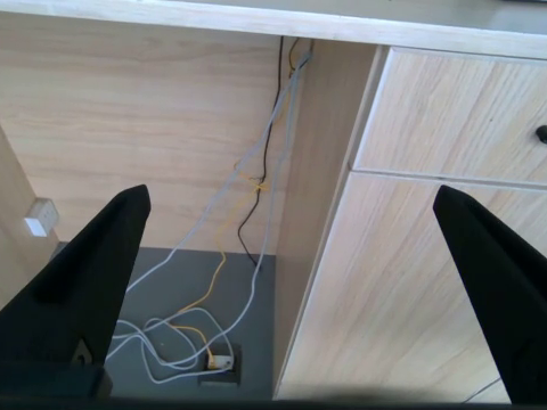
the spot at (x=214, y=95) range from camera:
87 centimetres
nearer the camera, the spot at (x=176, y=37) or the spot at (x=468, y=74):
the spot at (x=468, y=74)
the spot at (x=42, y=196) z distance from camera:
113 centimetres
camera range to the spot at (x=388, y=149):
39 centimetres
